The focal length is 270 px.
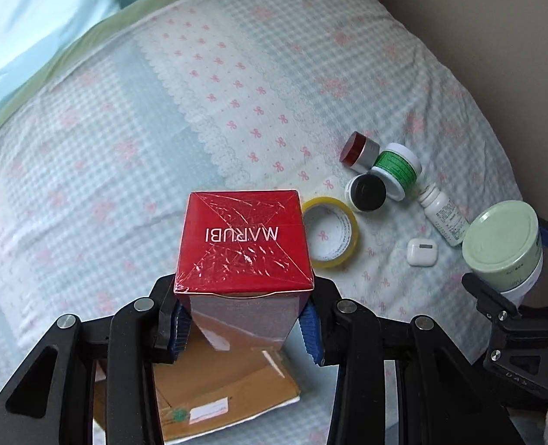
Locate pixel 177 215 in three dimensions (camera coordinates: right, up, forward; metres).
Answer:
(-0.142, 0.008, 0.377)

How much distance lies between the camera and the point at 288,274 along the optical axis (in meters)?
0.079

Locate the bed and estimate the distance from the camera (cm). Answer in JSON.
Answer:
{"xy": [116, 148], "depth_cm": 37.4}

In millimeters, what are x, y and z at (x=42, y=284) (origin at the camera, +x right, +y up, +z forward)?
(-427, -138, 355)

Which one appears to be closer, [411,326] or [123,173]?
[411,326]

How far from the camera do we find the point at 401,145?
342 mm

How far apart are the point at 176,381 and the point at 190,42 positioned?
59.3 cm

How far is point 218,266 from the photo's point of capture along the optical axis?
0.079m

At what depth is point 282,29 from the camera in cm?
39.5

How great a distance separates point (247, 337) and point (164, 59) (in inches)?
18.44

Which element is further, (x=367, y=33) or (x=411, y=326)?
(x=367, y=33)

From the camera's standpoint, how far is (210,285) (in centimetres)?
7.5

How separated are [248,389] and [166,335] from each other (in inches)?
12.96

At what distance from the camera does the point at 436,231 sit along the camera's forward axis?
0.396 m

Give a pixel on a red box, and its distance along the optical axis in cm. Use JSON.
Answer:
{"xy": [244, 244], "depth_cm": 8.5}

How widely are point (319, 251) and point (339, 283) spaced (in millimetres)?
58

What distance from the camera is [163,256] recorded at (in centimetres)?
37.6

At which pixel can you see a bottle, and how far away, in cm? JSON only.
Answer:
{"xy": [444, 216], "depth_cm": 35.8}

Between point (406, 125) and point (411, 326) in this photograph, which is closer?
point (411, 326)

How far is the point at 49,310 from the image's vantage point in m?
0.353
